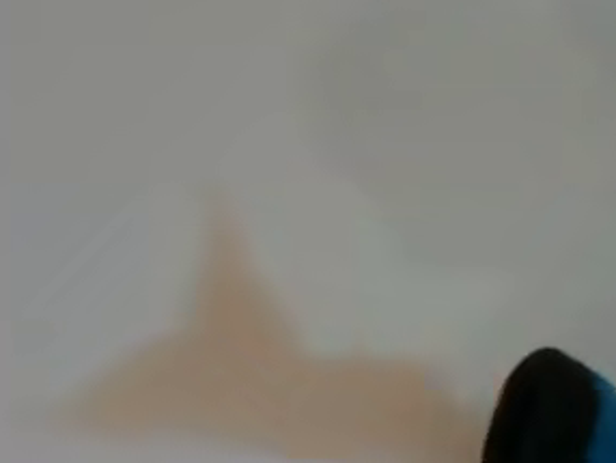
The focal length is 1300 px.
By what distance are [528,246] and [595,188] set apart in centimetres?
2.1

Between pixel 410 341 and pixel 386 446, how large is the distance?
21 mm

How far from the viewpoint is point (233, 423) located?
0.23 metres

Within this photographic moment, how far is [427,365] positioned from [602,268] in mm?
42

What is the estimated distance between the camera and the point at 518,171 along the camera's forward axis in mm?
259

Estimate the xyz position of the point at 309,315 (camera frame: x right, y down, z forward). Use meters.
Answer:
(0.000, 0.015, 0.238)

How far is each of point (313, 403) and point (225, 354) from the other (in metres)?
0.02

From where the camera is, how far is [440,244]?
24.9 centimetres

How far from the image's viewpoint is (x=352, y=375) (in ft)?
0.77

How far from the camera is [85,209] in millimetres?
244

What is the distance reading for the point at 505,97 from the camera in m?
0.27

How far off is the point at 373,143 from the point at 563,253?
4.3cm

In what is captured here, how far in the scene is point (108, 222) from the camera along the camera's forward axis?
24.3 cm

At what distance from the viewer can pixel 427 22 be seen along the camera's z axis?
27.4 cm

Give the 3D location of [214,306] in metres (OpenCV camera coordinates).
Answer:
(-0.017, 0.014, 0.237)

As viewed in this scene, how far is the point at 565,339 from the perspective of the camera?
0.792 feet

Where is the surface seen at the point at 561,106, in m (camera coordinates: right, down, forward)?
(0.052, -0.026, 0.268)

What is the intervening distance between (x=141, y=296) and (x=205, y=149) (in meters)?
0.03
